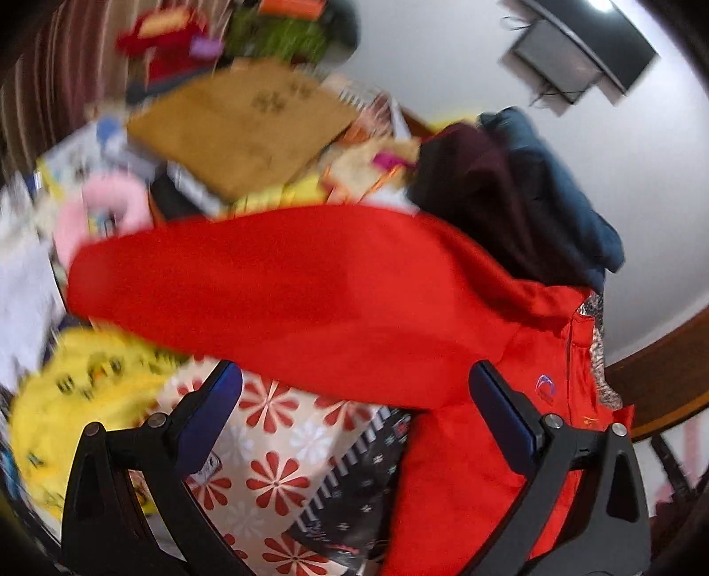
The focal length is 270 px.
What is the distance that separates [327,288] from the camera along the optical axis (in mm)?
205

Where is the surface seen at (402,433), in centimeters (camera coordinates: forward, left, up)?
(17.6, -3.5, -10.7)

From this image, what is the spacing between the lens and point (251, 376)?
0.17 metres

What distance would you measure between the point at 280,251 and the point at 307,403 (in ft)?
0.39

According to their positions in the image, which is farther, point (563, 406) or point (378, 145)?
point (378, 145)

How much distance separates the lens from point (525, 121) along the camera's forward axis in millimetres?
273

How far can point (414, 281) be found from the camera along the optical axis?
23.5 cm

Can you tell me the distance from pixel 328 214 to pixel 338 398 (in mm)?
152

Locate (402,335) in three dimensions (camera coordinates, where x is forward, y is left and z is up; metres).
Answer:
(0.206, -0.037, -0.038)

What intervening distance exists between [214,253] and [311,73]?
36.43 inches

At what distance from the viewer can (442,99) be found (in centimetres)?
114.8

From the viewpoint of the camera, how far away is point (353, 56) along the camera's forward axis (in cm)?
114.2

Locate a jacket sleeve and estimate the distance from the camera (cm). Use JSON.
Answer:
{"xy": [266, 283], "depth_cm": 20.4}

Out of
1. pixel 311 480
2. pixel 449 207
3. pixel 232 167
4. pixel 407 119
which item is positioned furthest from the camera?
pixel 407 119

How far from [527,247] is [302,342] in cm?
26.7

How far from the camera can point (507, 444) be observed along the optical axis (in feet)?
0.24

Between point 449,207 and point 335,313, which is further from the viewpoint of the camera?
point 449,207

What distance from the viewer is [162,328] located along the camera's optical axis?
17.3 centimetres
